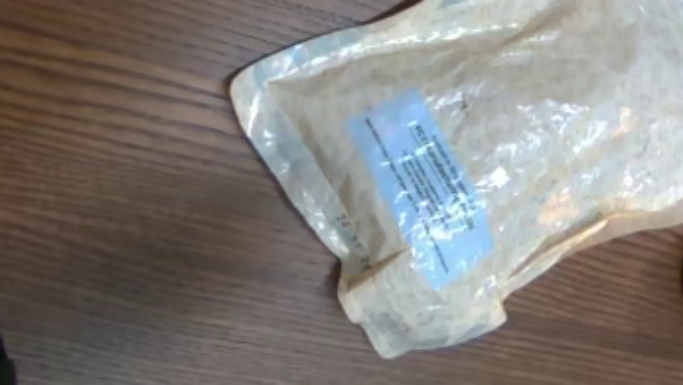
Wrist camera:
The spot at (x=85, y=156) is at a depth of 0.255 m.
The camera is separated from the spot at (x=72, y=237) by 0.258 m.
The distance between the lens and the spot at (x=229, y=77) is 0.264 m.
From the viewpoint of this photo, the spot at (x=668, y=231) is 0.325 m away.
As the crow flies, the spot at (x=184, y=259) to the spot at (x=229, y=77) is 0.078 m.
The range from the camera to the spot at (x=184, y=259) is 0.270 m.
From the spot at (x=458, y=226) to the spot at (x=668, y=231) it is 0.134 m.
